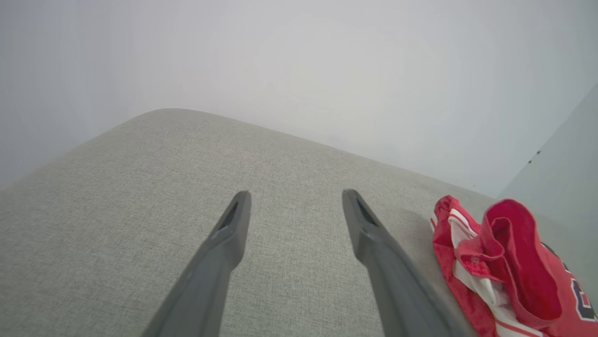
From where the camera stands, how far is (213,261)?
0.07m

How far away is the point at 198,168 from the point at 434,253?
322 mm

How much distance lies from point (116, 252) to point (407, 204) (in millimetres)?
368

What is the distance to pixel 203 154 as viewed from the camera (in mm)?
341

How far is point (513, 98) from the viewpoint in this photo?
0.60m

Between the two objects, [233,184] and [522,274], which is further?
[233,184]

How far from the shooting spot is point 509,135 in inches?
25.61

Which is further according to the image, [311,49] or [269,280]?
[311,49]

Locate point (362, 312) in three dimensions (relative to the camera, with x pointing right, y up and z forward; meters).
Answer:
(0.057, -0.135, 0.204)

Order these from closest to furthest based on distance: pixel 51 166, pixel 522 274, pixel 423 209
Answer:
1. pixel 522 274
2. pixel 51 166
3. pixel 423 209

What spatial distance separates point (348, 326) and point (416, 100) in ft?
1.95

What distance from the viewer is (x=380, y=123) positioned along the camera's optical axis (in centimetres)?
65.7

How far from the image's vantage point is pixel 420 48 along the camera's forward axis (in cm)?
54.9

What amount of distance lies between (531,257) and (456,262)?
69 mm

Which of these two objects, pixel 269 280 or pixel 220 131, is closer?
pixel 269 280

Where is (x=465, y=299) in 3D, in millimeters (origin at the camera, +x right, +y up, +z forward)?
(172, -141, 229)

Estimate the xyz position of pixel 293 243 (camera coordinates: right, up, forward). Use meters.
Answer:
(-0.006, -0.086, 0.242)

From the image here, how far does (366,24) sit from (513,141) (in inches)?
22.07

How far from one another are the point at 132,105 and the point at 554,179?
136.0cm

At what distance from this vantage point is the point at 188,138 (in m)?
0.38

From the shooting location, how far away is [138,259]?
189mm

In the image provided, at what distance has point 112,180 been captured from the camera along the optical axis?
25.6 cm

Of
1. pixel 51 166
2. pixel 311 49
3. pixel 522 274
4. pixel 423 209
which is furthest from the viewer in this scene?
pixel 311 49
